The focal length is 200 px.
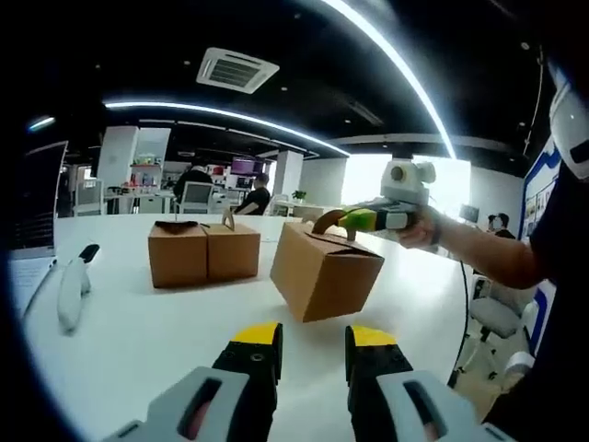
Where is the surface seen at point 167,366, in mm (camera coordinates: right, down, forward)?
(-130, 120, 112)

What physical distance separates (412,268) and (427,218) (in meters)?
0.347

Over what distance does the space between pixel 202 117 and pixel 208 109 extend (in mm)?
832

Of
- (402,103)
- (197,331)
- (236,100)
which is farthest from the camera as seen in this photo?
(236,100)

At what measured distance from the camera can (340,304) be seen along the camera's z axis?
20.5 cm

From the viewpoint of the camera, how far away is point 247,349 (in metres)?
0.078

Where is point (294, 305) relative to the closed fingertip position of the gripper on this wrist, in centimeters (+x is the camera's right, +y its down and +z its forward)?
(-1.4, 2.5, 8.0)

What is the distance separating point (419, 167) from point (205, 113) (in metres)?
4.626

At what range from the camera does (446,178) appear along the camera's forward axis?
3.534 metres

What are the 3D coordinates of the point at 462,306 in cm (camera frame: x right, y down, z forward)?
(33.3, 15.1, 30.5)

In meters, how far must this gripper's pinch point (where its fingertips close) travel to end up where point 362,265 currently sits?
0.099

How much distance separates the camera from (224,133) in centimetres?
442.6

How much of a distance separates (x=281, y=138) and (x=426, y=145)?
3826 millimetres

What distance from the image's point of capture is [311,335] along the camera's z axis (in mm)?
213

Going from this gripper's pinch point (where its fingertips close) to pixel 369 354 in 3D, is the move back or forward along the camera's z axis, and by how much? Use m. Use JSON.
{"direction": "back", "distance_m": 0.052}

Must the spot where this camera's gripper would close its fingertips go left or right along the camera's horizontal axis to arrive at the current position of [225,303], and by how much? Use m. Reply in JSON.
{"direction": "left", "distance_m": 0.115}

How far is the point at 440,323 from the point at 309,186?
620.4 centimetres

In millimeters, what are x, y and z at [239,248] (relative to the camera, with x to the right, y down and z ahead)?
(-119, 20, 318)

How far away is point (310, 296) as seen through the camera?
0.604 ft

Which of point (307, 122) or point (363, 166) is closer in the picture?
point (307, 122)

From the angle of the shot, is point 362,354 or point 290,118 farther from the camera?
point 290,118

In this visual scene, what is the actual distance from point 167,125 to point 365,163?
5.444m

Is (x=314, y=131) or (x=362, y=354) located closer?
(x=362, y=354)

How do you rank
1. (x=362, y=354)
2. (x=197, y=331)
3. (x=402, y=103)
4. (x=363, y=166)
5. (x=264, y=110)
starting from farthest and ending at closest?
(x=363, y=166) > (x=264, y=110) > (x=402, y=103) > (x=197, y=331) > (x=362, y=354)

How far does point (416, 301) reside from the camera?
1.079 ft

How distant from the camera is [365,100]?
2.512 meters

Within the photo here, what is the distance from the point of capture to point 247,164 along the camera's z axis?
3151 mm
